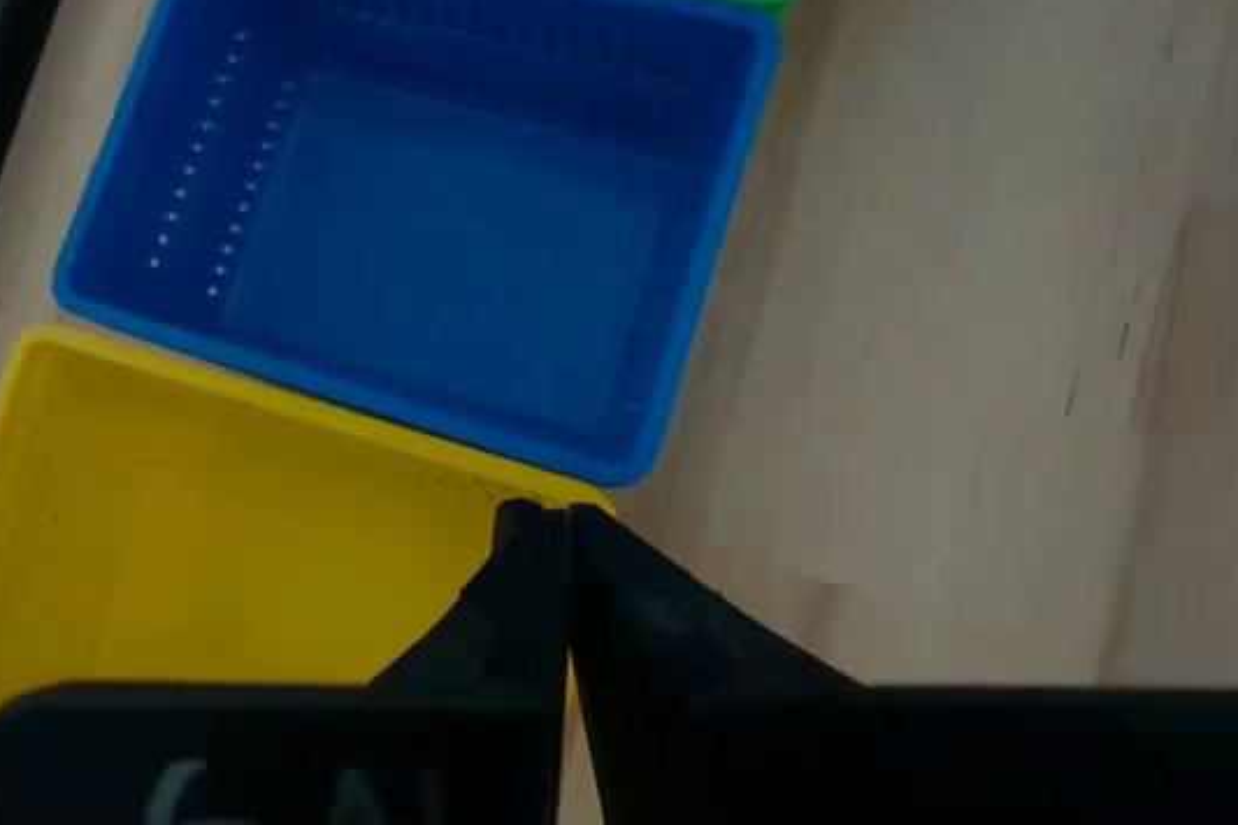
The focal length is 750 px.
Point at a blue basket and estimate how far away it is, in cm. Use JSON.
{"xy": [419, 173], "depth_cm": 24.6}
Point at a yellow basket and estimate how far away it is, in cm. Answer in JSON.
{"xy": [217, 533], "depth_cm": 23.6}
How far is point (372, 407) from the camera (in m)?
0.172
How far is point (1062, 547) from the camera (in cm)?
21.5
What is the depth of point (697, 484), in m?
0.230
